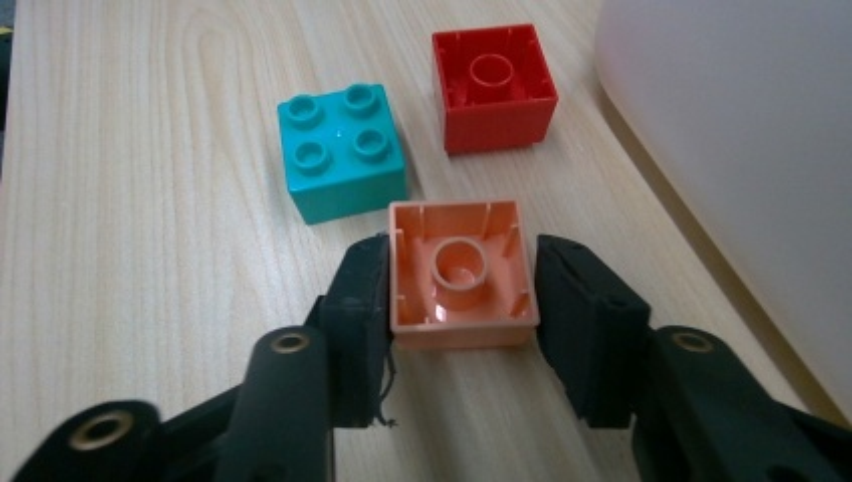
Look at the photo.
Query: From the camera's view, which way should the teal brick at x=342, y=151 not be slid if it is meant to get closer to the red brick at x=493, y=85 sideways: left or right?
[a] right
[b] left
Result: b
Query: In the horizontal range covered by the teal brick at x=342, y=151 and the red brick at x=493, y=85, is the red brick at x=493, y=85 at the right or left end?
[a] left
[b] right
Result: b
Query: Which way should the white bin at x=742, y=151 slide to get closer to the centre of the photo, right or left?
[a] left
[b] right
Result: a
